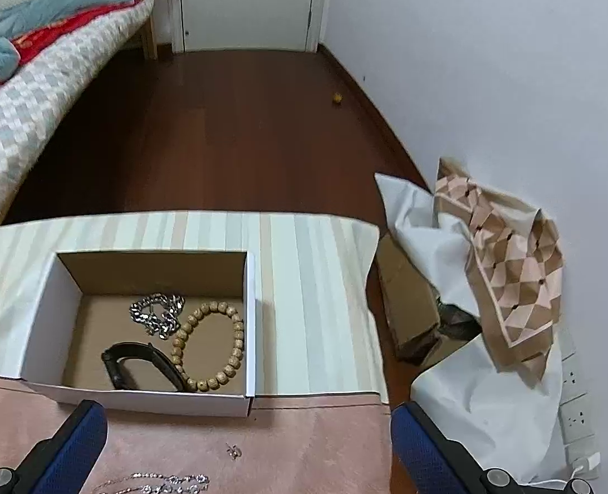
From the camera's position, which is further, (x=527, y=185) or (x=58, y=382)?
(x=527, y=185)

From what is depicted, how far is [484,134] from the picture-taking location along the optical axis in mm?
815

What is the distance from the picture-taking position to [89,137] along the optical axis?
1.196 metres

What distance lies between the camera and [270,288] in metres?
0.340

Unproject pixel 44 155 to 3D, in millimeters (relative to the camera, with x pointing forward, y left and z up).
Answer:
(1098, 1043, 441)

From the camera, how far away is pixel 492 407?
566mm

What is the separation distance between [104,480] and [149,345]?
4.96 inches

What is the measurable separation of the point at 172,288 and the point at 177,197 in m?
0.794

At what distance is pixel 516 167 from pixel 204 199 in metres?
0.893

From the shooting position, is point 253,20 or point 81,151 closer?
point 81,151

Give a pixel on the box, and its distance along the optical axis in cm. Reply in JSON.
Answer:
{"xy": [42, 311], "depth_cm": 21.5}

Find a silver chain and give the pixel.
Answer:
(157,312)

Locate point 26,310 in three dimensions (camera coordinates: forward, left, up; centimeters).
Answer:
(26.8, 28.7, -5.5)

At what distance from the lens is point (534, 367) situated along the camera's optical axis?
1.784ft

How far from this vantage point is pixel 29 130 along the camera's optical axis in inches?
19.57

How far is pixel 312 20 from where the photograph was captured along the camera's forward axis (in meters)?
1.915

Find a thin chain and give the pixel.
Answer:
(151, 485)

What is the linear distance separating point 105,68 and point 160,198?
1.442 metres

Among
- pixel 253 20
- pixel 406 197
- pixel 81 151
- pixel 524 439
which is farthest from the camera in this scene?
pixel 253 20

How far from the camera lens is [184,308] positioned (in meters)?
0.307
